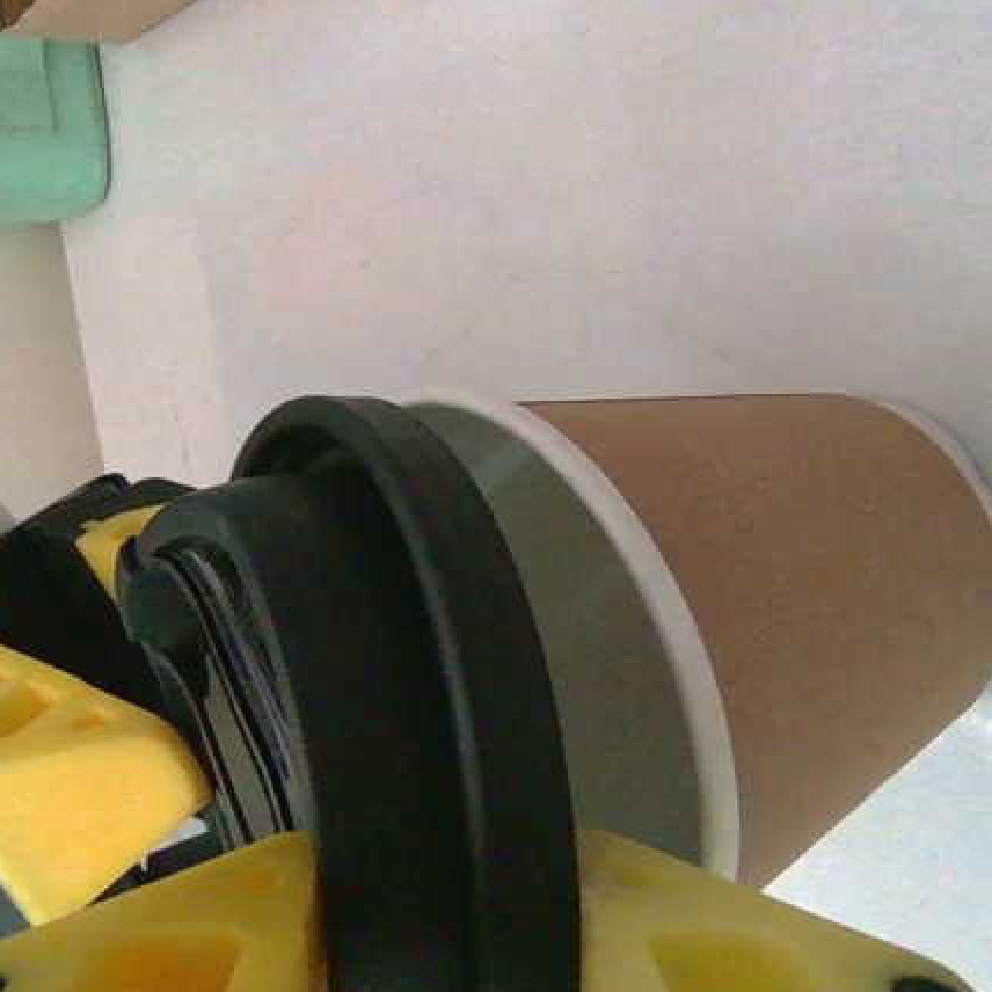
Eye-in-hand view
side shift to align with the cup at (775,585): 39 mm right
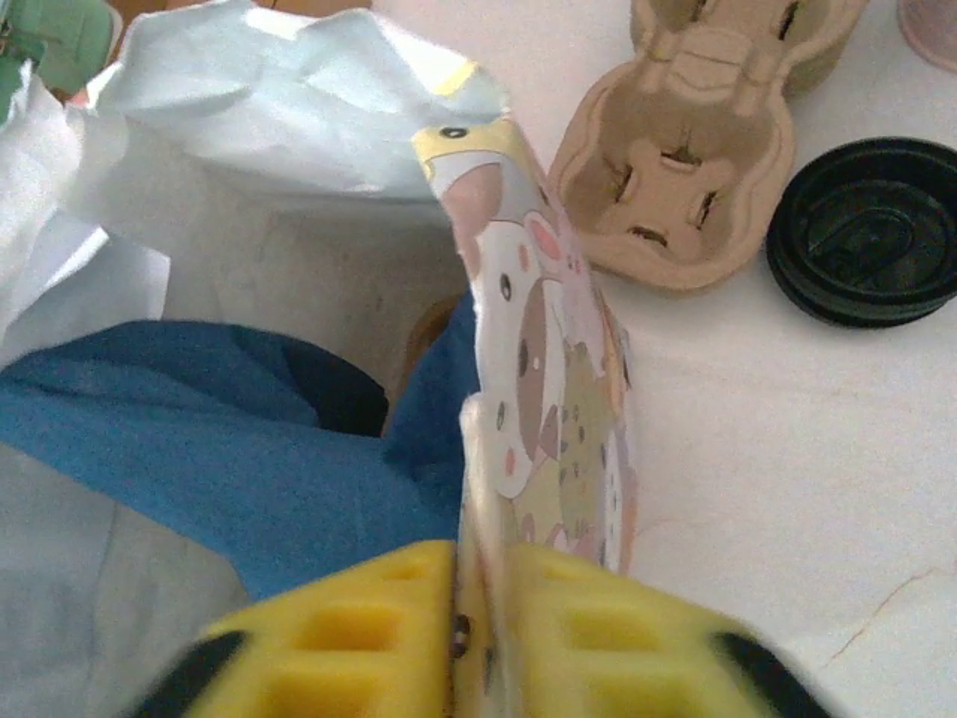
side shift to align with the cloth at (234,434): 56 mm left
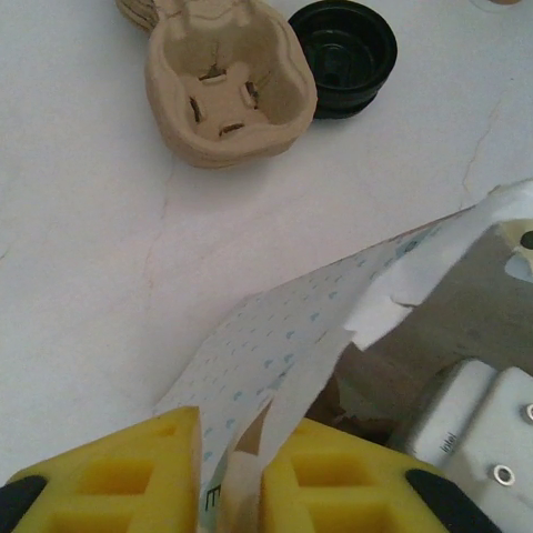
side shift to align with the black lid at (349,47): 104 mm right
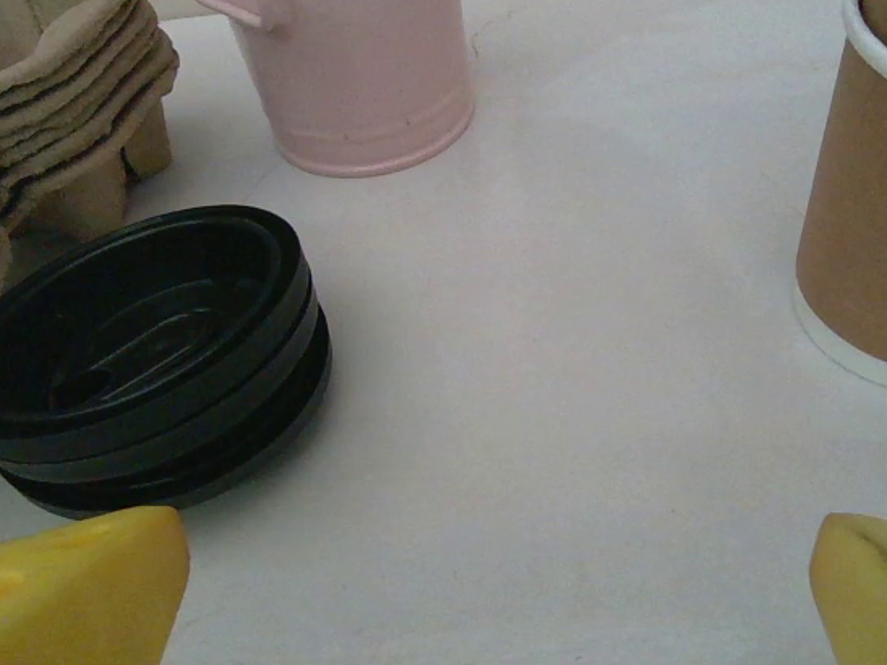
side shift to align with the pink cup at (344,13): 52 mm left
